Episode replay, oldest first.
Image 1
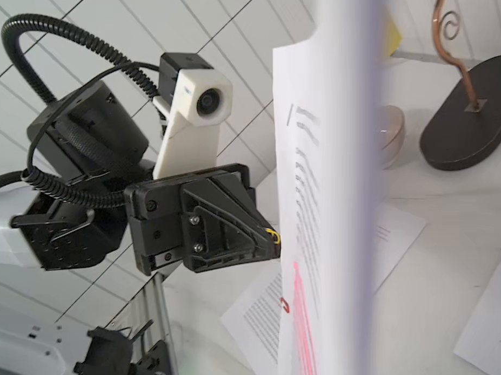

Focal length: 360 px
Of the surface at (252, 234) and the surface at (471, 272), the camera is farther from the surface at (471, 272).
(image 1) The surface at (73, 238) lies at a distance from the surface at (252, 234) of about 194 mm.
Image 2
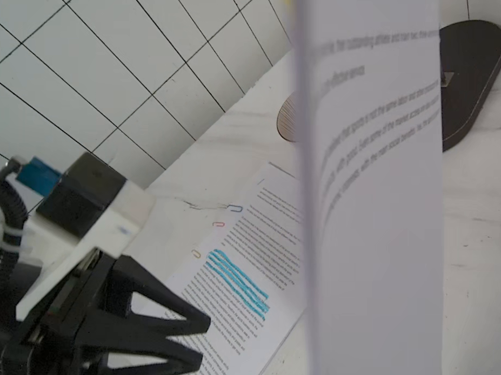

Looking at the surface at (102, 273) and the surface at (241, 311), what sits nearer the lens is the surface at (102, 273).
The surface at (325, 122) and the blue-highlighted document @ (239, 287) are 418 mm apart.
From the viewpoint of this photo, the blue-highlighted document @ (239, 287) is 475 mm away.
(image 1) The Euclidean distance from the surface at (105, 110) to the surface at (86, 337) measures 335 mm.
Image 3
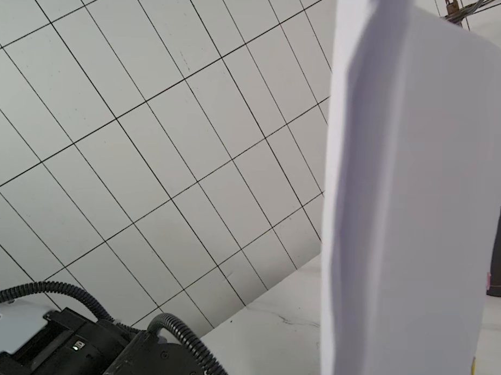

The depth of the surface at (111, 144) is 751 mm.
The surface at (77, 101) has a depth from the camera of 733 mm.
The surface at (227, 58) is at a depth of 762 mm.
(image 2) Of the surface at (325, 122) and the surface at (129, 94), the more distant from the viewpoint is the surface at (129, 94).
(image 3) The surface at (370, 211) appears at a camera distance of 66 mm.
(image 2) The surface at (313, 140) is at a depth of 76 mm.
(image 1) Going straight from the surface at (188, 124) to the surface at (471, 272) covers 339 mm.
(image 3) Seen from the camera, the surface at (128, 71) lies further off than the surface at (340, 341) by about 670 mm.
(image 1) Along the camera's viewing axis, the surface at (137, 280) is 868 mm out.
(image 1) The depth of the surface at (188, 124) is 282 mm.
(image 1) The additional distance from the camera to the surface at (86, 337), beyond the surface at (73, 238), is 159 mm.
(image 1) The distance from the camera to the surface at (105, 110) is 319 mm.
